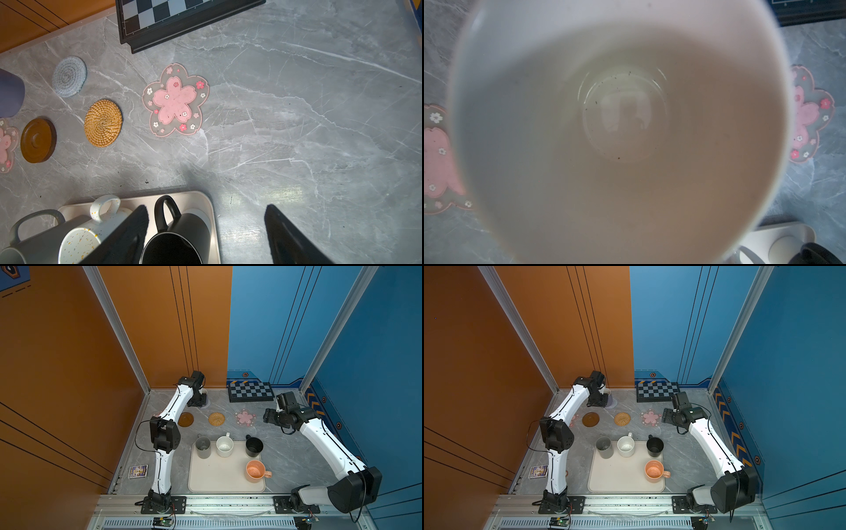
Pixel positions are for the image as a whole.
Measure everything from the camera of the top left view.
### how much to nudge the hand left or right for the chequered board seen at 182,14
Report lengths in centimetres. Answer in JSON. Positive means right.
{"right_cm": -4.2}

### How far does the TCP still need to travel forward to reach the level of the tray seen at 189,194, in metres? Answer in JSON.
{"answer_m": 0.141}

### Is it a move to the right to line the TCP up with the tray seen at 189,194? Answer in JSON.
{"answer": false}

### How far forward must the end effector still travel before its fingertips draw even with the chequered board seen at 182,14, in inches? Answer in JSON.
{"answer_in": 12.0}

